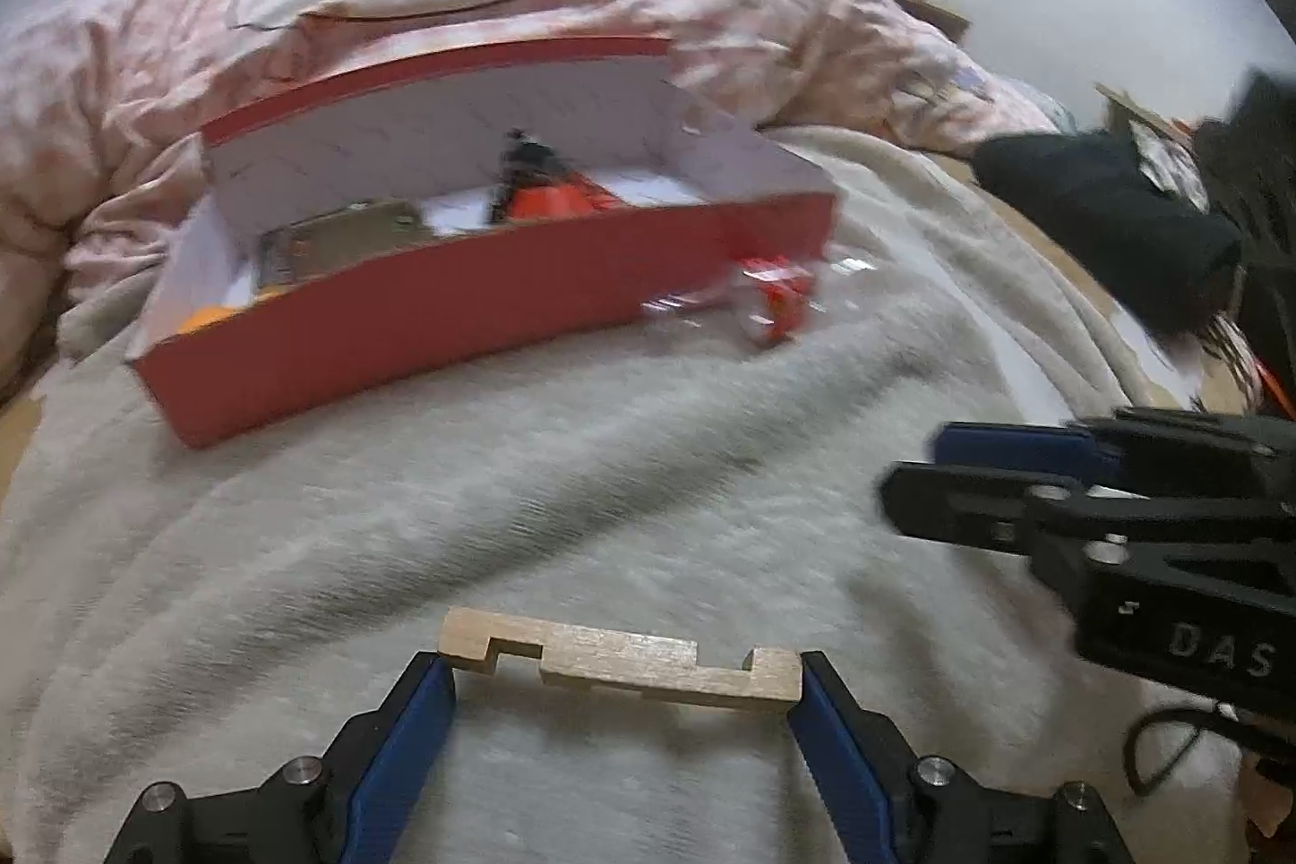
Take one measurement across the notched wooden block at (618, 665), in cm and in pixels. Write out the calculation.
Physical span ≈ 1.2 cm
Edges: (616, 690), (623, 632)
Apparent span = sqrt((623 - 616)^2 + (690 - 632)^2) = 58 px
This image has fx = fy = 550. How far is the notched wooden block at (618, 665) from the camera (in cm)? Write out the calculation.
Distance from the camera = focal length * physical span / apparent span = 550 * 1.2 / 58 = 11.4 cm
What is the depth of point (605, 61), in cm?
23.4
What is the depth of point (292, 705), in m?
0.118
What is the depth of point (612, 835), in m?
0.106
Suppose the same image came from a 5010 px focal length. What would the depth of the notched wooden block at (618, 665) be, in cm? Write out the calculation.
Distance from the camera = focal length * physical span / apparent span = 5010 * 1.2 / 58 = 103.7 cm
